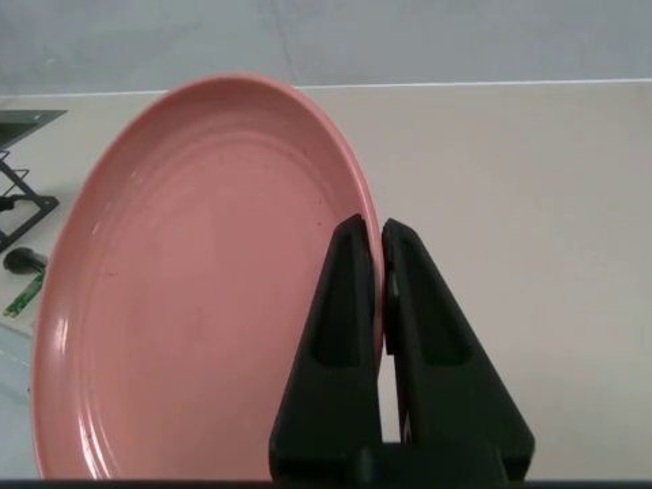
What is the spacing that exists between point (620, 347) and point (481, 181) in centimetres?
23.5

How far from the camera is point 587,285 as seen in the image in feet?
1.161

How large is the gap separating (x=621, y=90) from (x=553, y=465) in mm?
504

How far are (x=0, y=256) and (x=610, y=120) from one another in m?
0.825

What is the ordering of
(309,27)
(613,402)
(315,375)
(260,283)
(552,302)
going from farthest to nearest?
(309,27) → (552,302) → (613,402) → (260,283) → (315,375)

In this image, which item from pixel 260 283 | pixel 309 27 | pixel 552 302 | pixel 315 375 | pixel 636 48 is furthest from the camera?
pixel 309 27

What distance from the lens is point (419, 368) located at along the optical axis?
7.7 centimetres

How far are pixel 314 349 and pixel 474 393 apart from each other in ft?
0.095

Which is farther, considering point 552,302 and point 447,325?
point 552,302

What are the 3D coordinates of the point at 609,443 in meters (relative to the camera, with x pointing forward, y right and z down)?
(0.266, 0.175, 0.123)

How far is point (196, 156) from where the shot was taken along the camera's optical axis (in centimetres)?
17.2

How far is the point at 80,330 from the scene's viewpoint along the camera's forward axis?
18.8 centimetres

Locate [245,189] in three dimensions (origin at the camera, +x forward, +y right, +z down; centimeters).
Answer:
(15.9, -2.9, -2.0)

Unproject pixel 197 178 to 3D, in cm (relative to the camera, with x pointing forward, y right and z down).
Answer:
(17.2, -4.9, -2.5)

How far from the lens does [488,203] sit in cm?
46.0

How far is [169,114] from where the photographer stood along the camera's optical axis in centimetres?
16.6

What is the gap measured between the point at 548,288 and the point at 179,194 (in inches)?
12.21

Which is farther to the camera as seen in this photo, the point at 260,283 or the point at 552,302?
the point at 552,302

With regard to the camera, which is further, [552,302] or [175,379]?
[552,302]

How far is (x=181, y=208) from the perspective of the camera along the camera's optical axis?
0.576 feet

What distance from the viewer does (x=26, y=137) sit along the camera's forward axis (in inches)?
40.17

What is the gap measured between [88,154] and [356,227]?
0.878 m

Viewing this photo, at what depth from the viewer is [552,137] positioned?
51.7 cm
